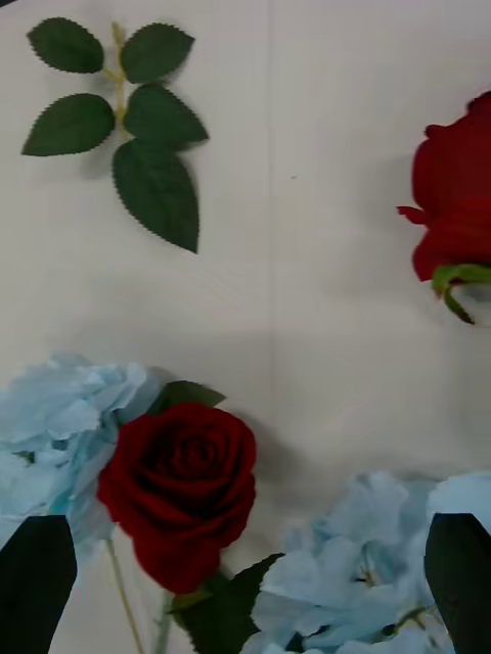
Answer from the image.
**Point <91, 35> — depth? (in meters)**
0.235 meters

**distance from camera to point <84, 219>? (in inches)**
10.7 inches

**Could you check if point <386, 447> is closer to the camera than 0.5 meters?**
Yep

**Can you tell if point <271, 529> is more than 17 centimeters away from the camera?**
Yep

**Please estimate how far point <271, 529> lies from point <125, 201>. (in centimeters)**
21.9 centimeters

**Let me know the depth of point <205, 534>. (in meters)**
0.191 meters

